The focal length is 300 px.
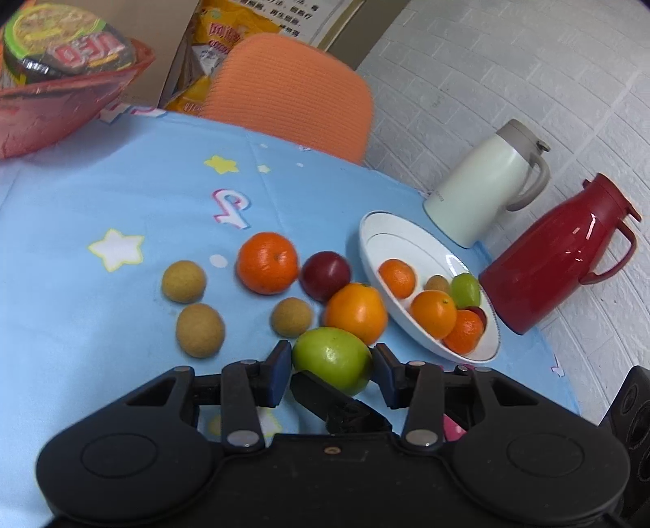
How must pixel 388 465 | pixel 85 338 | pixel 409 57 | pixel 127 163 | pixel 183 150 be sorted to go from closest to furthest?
pixel 388 465 < pixel 85 338 < pixel 127 163 < pixel 183 150 < pixel 409 57

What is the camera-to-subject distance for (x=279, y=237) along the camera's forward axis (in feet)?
0.647

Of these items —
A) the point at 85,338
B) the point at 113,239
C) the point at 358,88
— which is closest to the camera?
the point at 85,338

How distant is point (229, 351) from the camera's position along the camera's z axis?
16.2cm

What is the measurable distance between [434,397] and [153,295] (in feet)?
0.514

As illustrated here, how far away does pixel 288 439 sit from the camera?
63 millimetres

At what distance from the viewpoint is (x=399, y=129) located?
737 mm

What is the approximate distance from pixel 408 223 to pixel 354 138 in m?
0.313

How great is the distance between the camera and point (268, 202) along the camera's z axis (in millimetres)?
284

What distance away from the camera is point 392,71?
751mm

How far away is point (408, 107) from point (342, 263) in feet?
2.290

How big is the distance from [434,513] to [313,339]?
0.115 meters

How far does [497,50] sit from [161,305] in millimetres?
824

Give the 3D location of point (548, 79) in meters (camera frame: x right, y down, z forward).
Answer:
(0.455, -0.425, 0.416)

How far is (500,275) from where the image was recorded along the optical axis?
1.405ft

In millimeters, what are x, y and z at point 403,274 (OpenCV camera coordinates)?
(60, -4, 260)

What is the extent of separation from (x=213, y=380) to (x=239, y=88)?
0.475m

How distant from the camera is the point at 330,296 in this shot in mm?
220

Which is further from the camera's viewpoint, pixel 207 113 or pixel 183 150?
pixel 207 113

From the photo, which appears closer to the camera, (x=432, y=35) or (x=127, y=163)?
(x=127, y=163)

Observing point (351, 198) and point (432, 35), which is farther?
point (432, 35)

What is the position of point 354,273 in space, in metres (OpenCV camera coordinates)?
(0.019, -0.006, 0.282)

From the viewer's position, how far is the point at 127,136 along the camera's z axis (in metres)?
0.228
